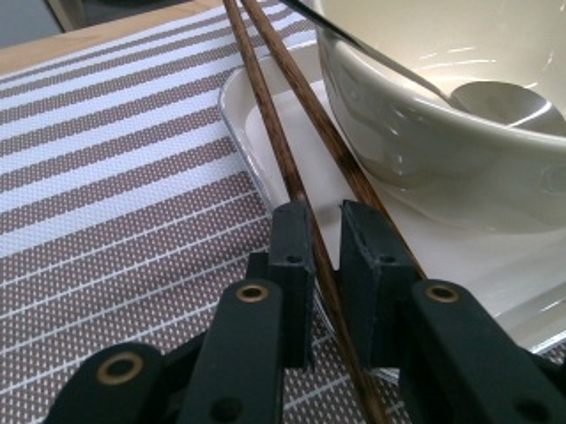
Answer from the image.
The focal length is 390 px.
The spot at <202, 168> has a depth from the camera of sixteen centimetres.
The square plate seen at <246, 115> has a depth from the camera of seventeen centimetres.
Seen from the camera, the chopsticks seen at <298, 181> lies at a depth of thirteen centimetres.
The spot at <266, 64> is at a depth of eighteen centimetres.
Comparing the spot at <64, 45> and the spot at <467, 235>, the more distant object is the spot at <64, 45>.
The spot at <305, 348> is at a depth of eight centimetres.
The distance from the camera to the spot at <503, 221> is eleven centimetres.
The spot at <395, 98> appears at a camera distance of eight centimetres.
